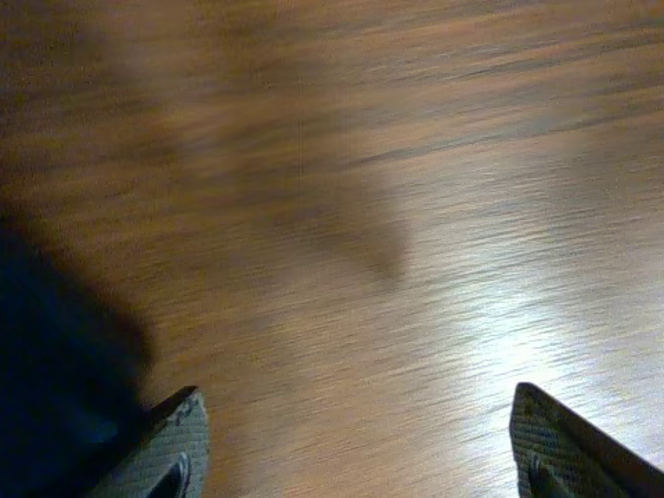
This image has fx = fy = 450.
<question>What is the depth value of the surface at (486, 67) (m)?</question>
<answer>0.093</answer>
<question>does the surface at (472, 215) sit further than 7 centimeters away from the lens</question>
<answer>Yes</answer>
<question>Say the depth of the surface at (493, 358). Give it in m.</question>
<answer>0.130</answer>
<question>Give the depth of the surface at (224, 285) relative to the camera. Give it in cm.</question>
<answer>10.6</answer>
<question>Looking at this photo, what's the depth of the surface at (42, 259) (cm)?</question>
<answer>9.6</answer>
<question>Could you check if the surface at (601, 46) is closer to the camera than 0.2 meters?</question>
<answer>Yes</answer>
